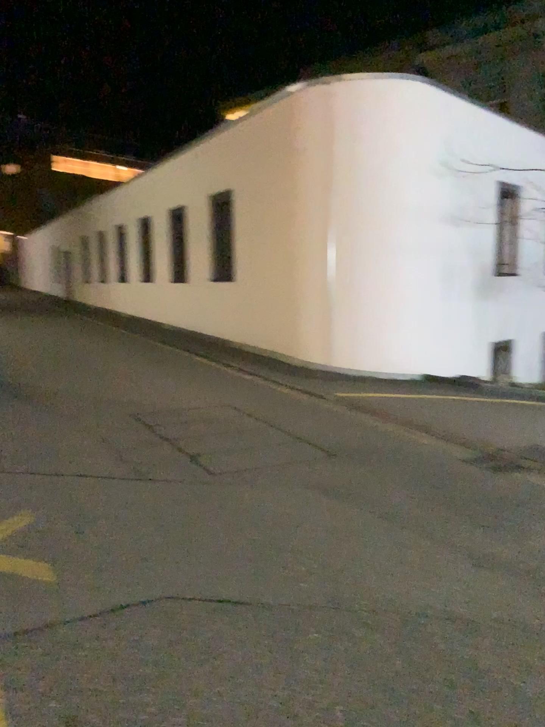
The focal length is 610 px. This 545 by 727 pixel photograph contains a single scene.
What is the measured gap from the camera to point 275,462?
4934 millimetres

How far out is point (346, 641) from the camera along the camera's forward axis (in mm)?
2586

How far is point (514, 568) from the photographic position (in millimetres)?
3289

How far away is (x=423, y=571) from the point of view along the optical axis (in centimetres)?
321

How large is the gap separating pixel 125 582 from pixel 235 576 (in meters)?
0.55

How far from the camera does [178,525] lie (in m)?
3.69

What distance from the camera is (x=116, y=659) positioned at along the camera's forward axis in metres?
2.43

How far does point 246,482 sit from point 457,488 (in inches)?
60.8

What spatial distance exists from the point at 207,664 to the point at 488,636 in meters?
1.23

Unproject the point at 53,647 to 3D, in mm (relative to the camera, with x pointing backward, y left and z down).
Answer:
(-2492, 895, 1202)

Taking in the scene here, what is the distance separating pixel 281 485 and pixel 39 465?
186 cm

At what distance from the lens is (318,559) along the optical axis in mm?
3311

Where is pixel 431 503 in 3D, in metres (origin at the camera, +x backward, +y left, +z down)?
(-4.17, -1.10, 1.01)

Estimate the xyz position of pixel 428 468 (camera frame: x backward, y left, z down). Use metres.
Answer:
(-4.88, -1.27, 0.91)

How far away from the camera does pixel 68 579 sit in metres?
3.03

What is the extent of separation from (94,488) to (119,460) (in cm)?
60

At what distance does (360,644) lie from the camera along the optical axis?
2.57m
